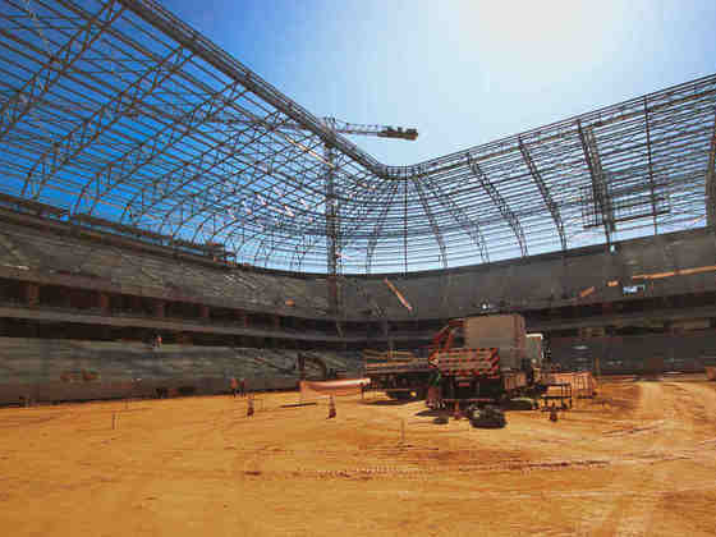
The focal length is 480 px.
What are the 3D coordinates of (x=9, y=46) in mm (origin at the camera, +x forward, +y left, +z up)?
(23701, 18194, 11587)

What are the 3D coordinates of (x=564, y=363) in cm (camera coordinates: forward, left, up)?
(5217, -2130, -992)

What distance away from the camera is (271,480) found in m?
6.88

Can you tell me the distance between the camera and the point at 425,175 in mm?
48106

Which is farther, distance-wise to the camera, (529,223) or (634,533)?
(529,223)

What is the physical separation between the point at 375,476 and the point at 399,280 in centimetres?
6235

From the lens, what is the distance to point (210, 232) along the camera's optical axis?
175ft

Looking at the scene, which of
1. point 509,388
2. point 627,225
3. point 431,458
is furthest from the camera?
point 627,225

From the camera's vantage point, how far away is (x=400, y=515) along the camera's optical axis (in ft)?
17.2

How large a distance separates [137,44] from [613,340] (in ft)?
168

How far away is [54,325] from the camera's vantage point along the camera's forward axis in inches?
1401

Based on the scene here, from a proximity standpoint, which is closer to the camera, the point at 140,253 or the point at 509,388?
the point at 509,388

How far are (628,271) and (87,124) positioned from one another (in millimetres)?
54745

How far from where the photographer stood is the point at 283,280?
62567 mm

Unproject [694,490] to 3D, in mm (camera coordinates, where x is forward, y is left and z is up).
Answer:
(6226, -4065, -2696)

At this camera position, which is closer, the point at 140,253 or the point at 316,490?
the point at 316,490

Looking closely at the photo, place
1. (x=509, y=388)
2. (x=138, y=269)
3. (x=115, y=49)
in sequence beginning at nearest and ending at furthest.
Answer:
(x=509, y=388), (x=115, y=49), (x=138, y=269)

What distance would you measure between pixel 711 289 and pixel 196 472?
5618 cm

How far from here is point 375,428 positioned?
1231 cm

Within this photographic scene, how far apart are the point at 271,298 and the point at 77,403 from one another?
3143 centimetres

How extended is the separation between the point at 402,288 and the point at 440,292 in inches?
212

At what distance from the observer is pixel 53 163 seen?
113ft

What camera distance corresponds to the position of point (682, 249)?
180 feet
